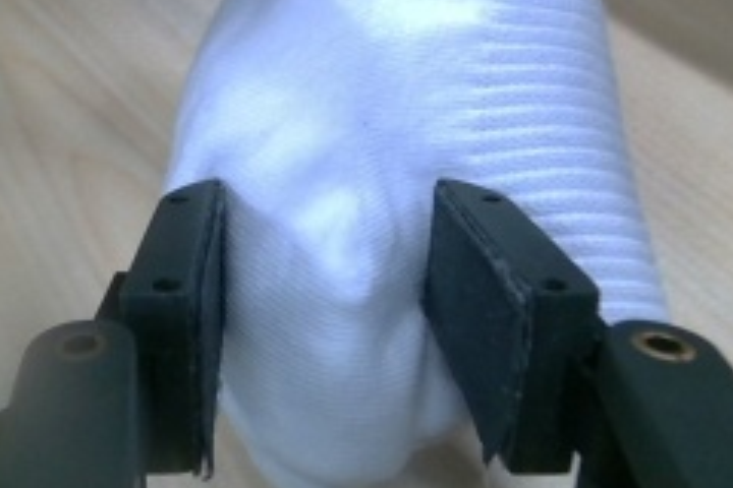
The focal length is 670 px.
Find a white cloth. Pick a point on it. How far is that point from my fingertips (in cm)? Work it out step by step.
Where the fingertips would meet: pixel (323, 233), depth: about 11.2 cm
White cloth: pixel (404, 68), depth: about 9.1 cm
Ahead = object depth - fingertip depth = 9.1 - 11.2 = -2.1 cm
Right of the fingertips: about 1.0 cm
Down from the fingertips: about -2.4 cm
Straight-line distance = sqrt(ahead^2 + right^2 + down^2) = sqrt((-2.1)^2 + 1.0^2 + (-2.4)^2) = 3.3 cm
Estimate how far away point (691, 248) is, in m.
0.122
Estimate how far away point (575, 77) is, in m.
0.094
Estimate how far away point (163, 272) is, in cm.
7.1
